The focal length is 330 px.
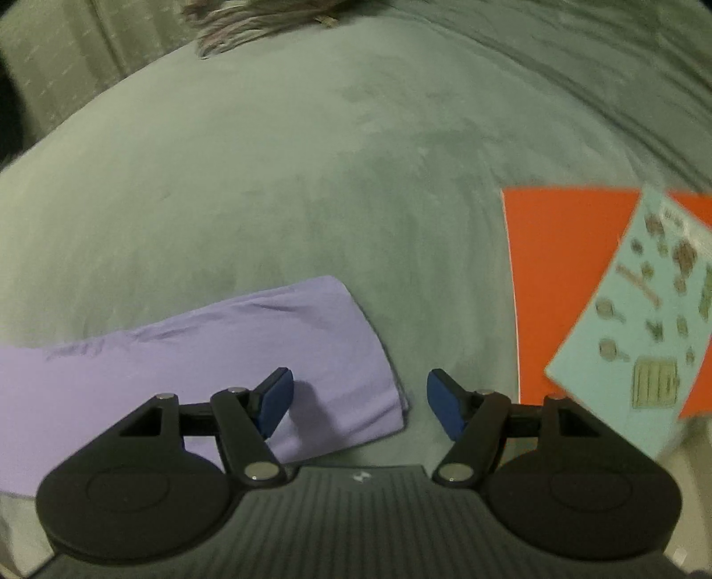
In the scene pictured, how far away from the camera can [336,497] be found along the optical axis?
0.155ft

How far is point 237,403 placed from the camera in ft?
0.27

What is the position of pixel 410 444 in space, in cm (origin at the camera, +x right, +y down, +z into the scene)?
(2.4, 6.8, 14.1)

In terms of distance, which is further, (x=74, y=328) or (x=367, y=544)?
(x=74, y=328)

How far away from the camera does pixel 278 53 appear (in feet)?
1.58

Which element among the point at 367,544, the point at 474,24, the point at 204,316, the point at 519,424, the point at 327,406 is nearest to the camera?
the point at 367,544

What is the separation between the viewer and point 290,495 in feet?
0.16

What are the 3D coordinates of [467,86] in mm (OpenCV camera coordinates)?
(117, -225, 293)

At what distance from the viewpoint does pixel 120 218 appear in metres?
0.28

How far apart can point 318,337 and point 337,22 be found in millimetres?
744

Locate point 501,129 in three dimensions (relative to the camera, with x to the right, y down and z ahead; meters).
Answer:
(0.125, -0.145, 0.245)

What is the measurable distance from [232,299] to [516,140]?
0.25 meters

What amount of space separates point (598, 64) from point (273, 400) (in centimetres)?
43.7

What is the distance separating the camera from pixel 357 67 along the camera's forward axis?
36.0 centimetres

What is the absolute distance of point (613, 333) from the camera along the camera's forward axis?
0.454ft

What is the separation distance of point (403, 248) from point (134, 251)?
22.9 centimetres

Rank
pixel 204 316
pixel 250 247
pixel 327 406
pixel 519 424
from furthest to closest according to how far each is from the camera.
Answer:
1. pixel 250 247
2. pixel 204 316
3. pixel 327 406
4. pixel 519 424

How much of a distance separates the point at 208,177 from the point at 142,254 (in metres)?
0.10

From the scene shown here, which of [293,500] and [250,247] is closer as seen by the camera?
[293,500]

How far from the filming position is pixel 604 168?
202 mm

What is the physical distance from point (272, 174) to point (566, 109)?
0.978 feet

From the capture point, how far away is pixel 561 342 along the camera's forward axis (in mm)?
150

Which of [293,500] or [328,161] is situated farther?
[328,161]
